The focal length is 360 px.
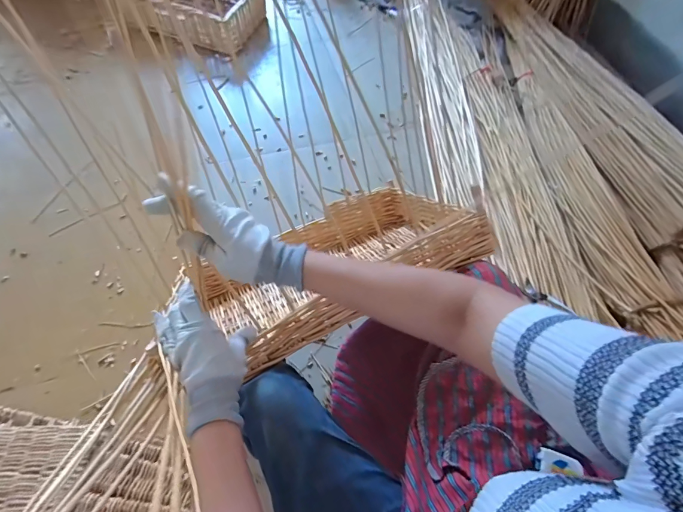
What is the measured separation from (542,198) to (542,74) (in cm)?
55.2

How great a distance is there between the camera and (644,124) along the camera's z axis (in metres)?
1.190

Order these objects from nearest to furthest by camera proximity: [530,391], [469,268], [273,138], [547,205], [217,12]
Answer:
[530,391] → [469,268] → [547,205] → [273,138] → [217,12]

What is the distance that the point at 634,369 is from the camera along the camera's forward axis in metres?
0.224

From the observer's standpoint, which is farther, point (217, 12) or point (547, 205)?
point (217, 12)

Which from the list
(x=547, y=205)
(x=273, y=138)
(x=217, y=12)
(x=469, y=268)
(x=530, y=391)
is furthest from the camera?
(x=217, y=12)

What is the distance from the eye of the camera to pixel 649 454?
0.193 meters

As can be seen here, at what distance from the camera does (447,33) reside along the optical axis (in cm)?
142.4

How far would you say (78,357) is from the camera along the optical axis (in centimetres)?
90.2

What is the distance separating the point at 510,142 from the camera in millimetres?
1239

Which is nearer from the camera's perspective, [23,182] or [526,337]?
[526,337]

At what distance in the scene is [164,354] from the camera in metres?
0.442

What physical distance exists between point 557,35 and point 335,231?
1315mm

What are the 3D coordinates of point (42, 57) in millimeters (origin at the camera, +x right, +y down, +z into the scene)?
(-1205, -798, 1440)

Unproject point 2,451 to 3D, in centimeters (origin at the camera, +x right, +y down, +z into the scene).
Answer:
(-70.7, 40.8, 74.5)

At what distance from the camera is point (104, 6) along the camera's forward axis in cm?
153.3

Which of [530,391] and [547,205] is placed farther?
[547,205]

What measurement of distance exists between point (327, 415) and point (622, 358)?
1.211 feet

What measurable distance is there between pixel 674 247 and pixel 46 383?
1.706 m

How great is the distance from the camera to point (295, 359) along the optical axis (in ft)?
2.984

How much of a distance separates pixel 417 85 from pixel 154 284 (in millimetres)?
1126

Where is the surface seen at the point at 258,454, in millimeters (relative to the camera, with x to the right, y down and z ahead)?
(-110, 265, 477)

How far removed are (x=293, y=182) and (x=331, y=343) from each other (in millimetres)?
524
